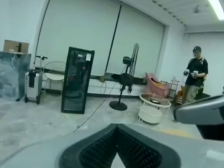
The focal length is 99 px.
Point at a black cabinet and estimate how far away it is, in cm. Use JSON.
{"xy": [77, 80], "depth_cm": 149.3}
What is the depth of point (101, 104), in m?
2.176
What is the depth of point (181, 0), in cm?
201.0
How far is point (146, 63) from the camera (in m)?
3.206
